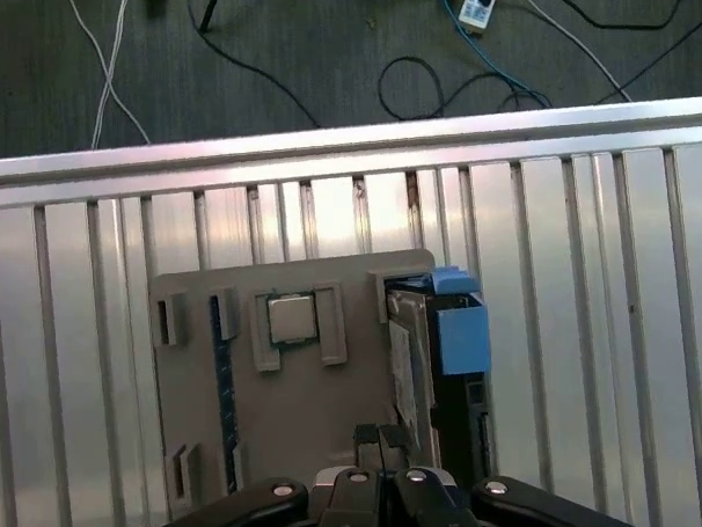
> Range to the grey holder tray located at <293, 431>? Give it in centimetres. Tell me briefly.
The grey holder tray located at <293, 431> sits about 32.9 cm away.
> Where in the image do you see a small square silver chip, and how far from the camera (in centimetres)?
<291, 319>, 32.3 cm
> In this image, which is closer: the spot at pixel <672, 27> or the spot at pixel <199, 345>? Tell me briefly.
Going with the spot at pixel <199, 345>.
